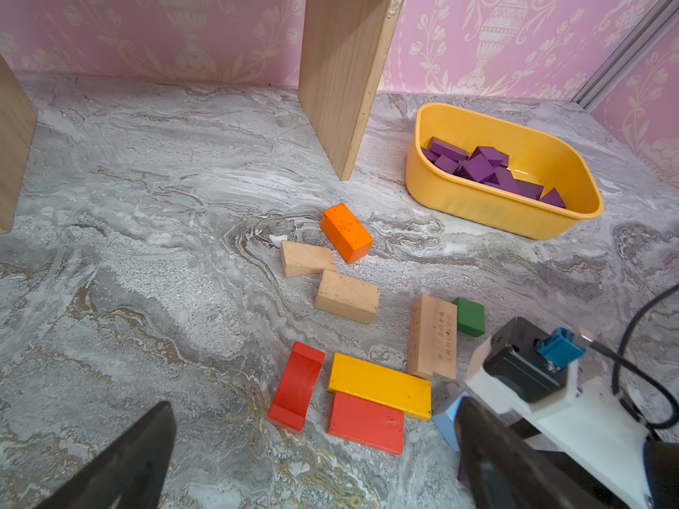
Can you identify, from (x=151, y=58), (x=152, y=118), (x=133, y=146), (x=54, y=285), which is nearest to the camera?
(x=54, y=285)

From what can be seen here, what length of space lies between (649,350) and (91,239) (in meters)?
0.633

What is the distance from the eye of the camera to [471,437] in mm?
91

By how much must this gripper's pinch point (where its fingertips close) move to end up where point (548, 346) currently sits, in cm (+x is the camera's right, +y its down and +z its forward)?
(12.1, -0.2, 7.1)

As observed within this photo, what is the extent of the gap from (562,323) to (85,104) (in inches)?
26.86

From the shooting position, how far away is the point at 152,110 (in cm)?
40.2

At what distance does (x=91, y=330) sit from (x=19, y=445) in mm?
82

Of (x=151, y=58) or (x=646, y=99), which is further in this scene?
(x=646, y=99)

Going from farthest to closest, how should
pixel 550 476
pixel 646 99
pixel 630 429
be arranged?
1. pixel 646 99
2. pixel 630 429
3. pixel 550 476

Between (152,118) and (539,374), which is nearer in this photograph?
(539,374)

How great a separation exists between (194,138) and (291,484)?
39.9 centimetres

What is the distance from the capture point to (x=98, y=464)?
64 mm

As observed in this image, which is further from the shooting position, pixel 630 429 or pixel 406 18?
pixel 406 18

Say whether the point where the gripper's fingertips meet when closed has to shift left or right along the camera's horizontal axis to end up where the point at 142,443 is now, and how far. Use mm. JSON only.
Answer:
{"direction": "left", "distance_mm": 46}

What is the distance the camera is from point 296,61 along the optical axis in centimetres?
51.1

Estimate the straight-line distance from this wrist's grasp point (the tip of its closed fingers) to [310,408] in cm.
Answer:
17.0

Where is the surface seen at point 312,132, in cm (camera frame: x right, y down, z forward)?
(-4.4, -18.3, 45.1)

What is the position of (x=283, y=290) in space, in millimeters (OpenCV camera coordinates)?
(-60, 36, 298)

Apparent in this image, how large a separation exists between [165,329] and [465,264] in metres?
0.342

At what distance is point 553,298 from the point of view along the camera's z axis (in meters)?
0.373

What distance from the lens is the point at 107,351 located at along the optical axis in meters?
0.231

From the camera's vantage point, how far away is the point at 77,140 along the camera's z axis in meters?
0.343

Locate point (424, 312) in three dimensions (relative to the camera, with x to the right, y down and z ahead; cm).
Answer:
(8.3, 5.4, 29.3)

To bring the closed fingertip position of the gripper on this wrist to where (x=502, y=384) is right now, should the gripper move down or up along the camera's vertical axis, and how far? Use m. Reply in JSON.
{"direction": "down", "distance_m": 0.021}

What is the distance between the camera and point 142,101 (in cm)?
40.8

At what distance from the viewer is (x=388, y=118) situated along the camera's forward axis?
0.515m

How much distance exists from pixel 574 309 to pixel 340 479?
1.098ft
